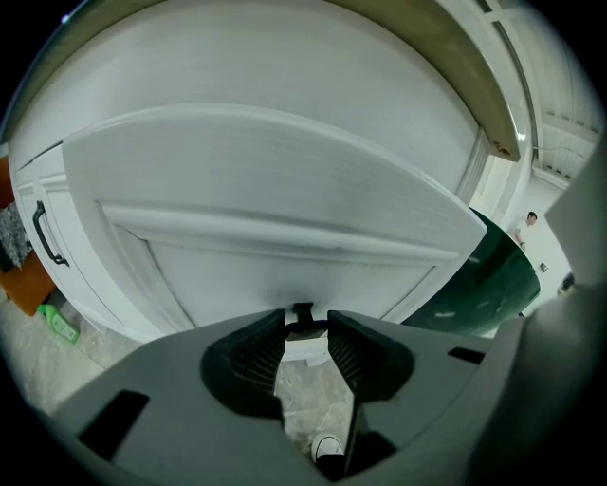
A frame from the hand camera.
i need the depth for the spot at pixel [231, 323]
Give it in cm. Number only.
6.7

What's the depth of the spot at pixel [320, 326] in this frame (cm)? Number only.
9.4

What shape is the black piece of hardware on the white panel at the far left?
It is a long, slightly curved bar.

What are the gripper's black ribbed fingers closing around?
A black handle

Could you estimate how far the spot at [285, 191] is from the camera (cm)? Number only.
5.4

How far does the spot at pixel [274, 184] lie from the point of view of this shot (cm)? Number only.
5.1

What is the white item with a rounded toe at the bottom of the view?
A shoe

